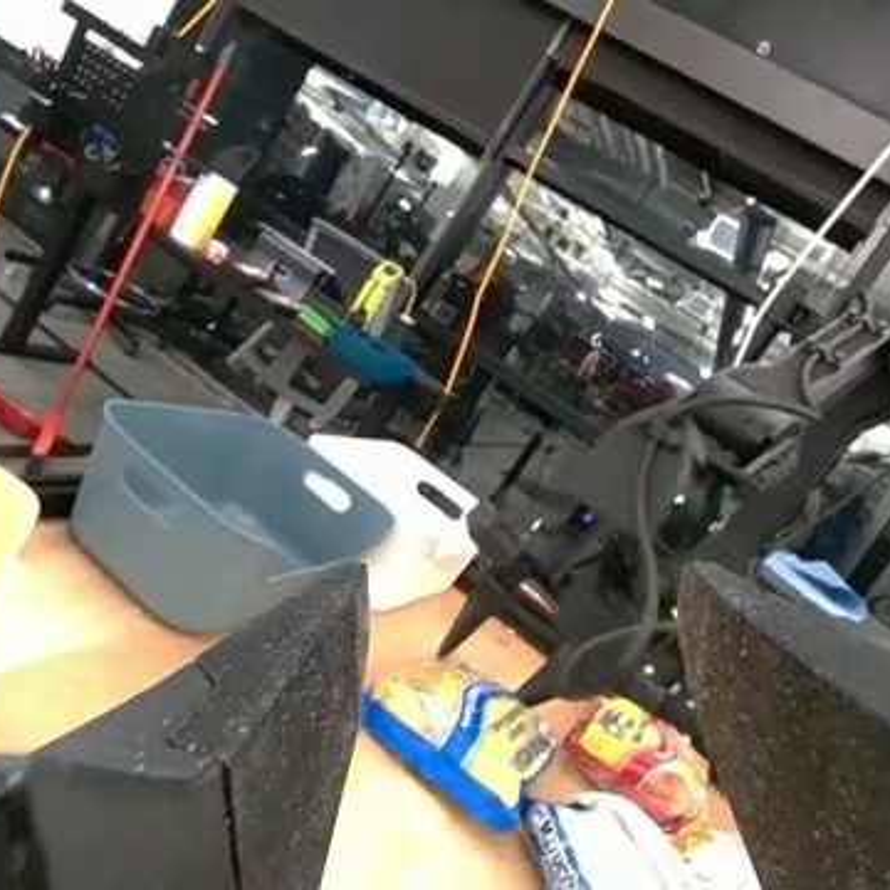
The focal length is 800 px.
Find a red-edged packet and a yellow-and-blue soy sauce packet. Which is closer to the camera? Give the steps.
Red-edged packet: pixel (641, 762), depth ~ 58.5 cm
Yellow-and-blue soy sauce packet: pixel (448, 720), depth ~ 49.1 cm
Comparison: 49.1 < 58.5
Closer: yellow-and-blue soy sauce packet
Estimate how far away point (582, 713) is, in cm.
68.4
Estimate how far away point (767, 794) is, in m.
0.081
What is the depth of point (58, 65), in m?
2.111
